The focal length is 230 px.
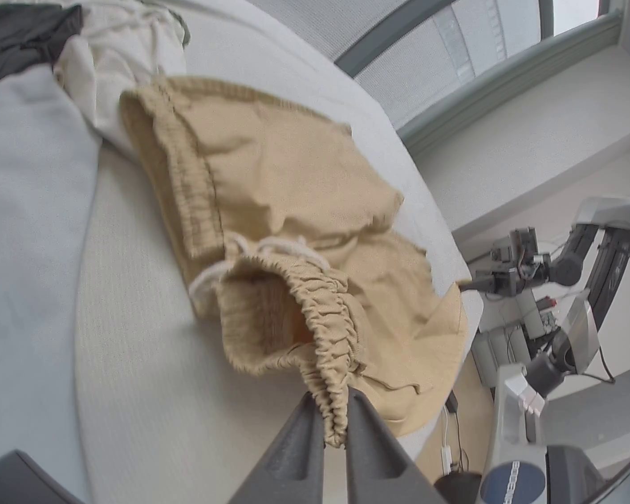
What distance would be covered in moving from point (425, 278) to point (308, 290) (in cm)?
40.2

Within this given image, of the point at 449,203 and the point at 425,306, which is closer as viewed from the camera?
the point at 425,306

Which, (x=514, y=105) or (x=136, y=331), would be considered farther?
(x=514, y=105)

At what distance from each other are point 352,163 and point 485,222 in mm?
2094

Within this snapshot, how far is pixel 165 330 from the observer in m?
0.12

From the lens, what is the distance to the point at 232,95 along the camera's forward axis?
0.23 metres

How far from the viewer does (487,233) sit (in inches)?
82.27

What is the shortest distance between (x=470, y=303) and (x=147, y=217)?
0.96 meters

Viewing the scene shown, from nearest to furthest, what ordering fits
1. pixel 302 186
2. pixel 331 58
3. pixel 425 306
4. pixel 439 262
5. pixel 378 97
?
pixel 302 186 → pixel 425 306 → pixel 439 262 → pixel 331 58 → pixel 378 97

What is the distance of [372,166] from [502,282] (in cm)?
36.9

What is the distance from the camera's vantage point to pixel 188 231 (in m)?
0.14

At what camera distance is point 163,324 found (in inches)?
4.70

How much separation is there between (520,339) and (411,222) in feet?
7.38

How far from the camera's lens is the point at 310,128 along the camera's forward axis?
0.37 meters

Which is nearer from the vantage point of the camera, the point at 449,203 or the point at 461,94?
the point at 461,94

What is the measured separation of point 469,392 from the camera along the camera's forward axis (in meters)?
1.57

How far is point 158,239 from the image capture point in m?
0.14

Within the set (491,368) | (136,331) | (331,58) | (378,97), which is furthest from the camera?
(491,368)

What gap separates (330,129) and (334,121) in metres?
0.06

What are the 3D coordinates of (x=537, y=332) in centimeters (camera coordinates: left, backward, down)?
(-213.8, -155.3, 73.9)

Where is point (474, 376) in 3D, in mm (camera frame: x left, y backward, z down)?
(-1597, -1800, 1233)

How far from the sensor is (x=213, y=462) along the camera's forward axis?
0.10 meters

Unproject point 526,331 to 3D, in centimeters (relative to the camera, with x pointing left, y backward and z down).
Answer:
(-209.4, -165.7, 75.9)
